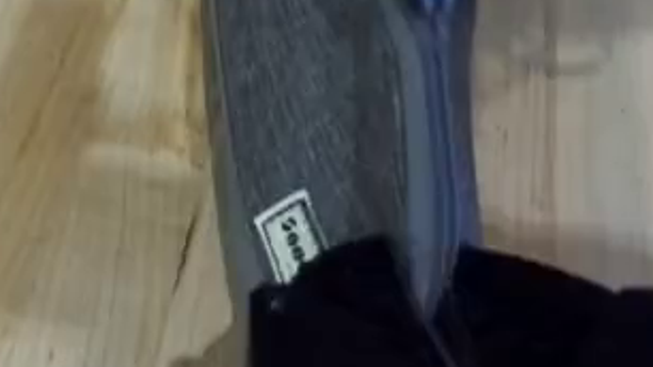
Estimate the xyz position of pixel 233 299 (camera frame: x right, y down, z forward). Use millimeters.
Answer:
(-32, 40, 262)

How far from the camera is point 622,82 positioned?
13.95 inches

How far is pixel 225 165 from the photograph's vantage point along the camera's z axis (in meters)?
0.276

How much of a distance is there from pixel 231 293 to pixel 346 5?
0.347 feet

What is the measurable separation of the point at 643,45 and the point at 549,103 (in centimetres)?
6.2

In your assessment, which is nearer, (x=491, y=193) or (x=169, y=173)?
(x=169, y=173)

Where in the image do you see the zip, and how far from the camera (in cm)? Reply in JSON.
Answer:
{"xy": [434, 124], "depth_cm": 19.9}

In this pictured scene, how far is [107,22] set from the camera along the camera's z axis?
0.302 m

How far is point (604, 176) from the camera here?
329 millimetres

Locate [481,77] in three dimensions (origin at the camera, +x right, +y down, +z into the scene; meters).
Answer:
(0.064, -0.044, 0.336)

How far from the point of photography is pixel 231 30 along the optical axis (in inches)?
10.12

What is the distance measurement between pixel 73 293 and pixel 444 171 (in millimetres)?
132

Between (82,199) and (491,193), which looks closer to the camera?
(82,199)

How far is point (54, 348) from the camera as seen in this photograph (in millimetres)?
242

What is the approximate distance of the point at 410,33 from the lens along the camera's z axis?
0.204m

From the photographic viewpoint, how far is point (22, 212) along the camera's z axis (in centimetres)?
25.9

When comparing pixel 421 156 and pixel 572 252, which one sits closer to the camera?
pixel 421 156
